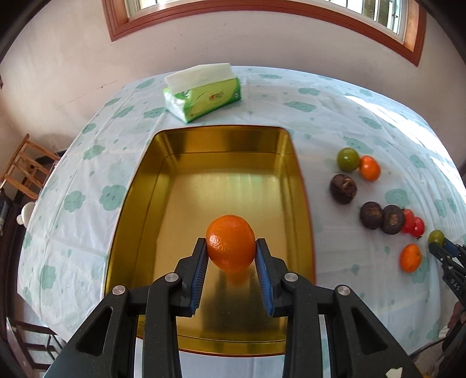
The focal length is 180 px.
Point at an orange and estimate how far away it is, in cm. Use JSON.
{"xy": [230, 238], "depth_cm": 11.0}
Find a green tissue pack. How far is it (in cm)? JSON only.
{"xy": [196, 91], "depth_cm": 26.8}
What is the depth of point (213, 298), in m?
0.155
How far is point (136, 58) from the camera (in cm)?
58.3
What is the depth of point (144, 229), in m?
0.189
